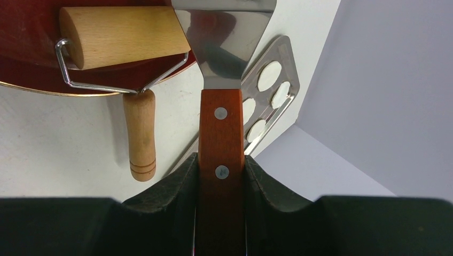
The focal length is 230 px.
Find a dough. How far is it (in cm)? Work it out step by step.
Position in the image: (269, 74)
Edges: (259, 90), (278, 62)
Span in the image = sqrt((278 - 259)^2 + (90 - 62)^2) = 34 px
True span: about 6.2 cm
Depth = focal length * true span / span in the image = 230 * 6.2 / 34 = 41.9 cm
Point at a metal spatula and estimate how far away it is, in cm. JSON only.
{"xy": [224, 24], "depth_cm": 11.7}
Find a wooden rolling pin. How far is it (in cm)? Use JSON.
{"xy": [117, 34], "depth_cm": 15.8}
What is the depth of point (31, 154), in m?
0.207
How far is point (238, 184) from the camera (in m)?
0.111
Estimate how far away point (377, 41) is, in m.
0.493
